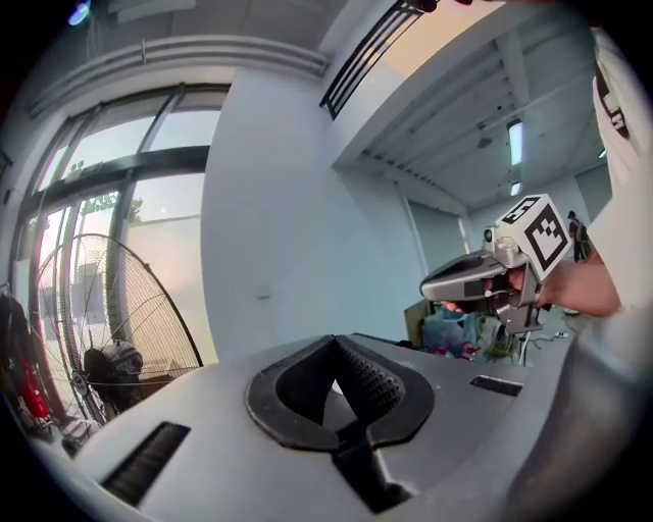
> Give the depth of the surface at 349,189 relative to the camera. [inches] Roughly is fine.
61 inches.
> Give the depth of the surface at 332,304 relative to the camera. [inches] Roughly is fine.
46 inches.
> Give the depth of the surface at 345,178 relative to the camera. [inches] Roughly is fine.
62 inches.
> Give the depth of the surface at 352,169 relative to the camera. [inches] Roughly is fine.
66 inches.
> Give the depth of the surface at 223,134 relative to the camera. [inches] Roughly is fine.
39 inches.
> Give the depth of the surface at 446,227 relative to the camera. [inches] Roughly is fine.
129 inches.
